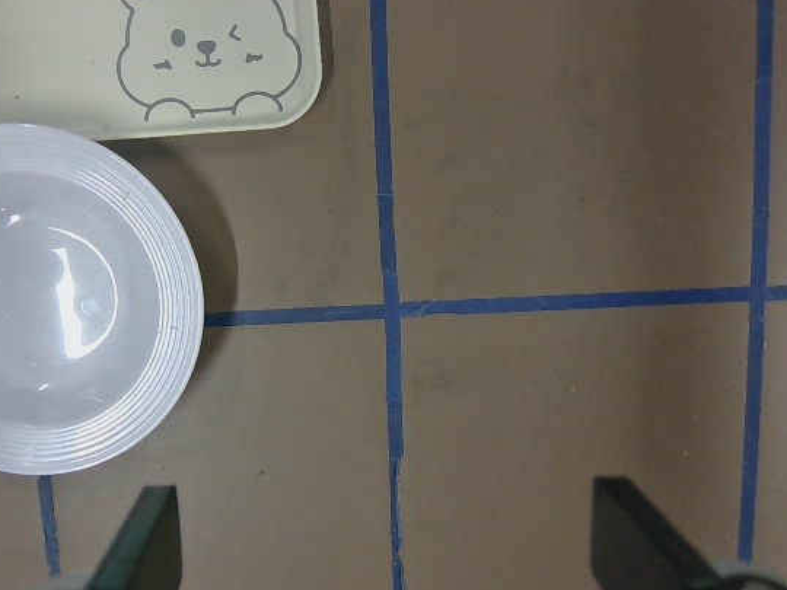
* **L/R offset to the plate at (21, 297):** Left: 21.7 cm.
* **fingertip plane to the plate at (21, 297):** 28.7 cm.
